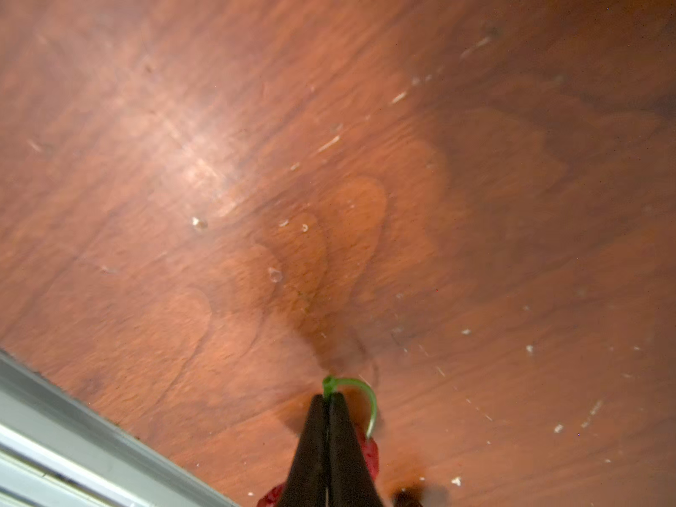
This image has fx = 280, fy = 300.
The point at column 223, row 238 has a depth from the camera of 82 mm.
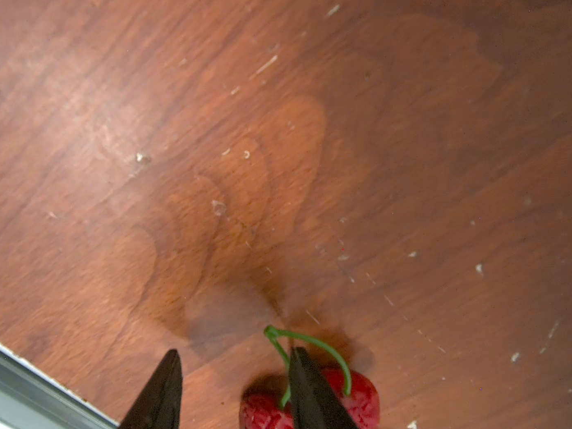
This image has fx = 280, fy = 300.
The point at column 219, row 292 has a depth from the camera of 97 mm.
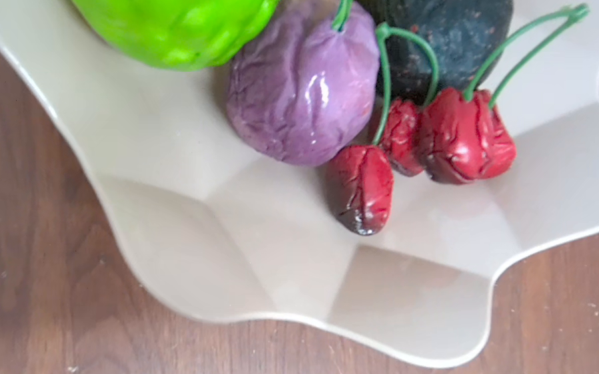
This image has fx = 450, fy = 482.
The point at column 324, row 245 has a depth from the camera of 183 mm.
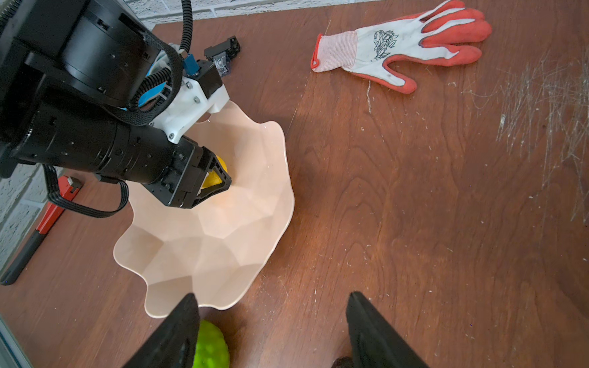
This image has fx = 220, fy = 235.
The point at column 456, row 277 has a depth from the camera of 233 mm.
